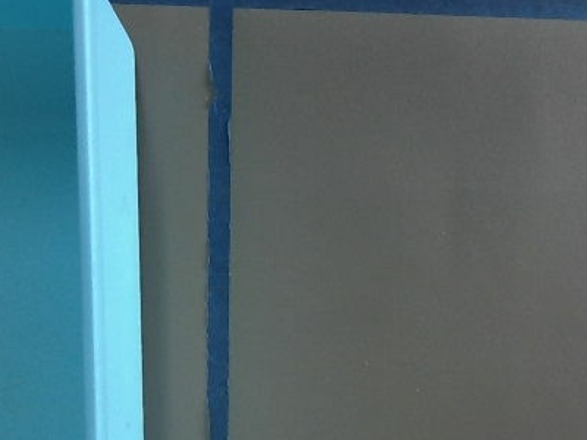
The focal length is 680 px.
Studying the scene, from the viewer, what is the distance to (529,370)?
309mm

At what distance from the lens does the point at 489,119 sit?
0.303m

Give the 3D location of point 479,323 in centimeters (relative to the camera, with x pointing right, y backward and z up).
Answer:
(8.6, -30.7, -4.8)

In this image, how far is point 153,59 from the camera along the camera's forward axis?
11.85 inches

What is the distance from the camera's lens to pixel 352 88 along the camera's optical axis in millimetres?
302

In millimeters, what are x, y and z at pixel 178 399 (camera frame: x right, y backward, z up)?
(-53, -308, -82)

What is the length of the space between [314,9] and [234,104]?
0.177ft

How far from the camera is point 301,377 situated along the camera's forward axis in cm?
30.8

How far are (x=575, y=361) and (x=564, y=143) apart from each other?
0.333 ft

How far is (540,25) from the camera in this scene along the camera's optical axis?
0.302m

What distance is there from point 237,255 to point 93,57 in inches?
4.87

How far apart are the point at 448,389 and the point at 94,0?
0.218 metres

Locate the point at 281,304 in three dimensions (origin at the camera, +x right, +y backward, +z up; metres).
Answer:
(-0.006, -0.306, -0.038)

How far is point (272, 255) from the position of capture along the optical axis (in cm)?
30.5

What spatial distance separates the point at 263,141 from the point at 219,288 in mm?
68

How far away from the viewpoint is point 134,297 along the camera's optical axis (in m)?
0.285

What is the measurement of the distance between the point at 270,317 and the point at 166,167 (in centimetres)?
8.1

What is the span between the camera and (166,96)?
0.302 metres
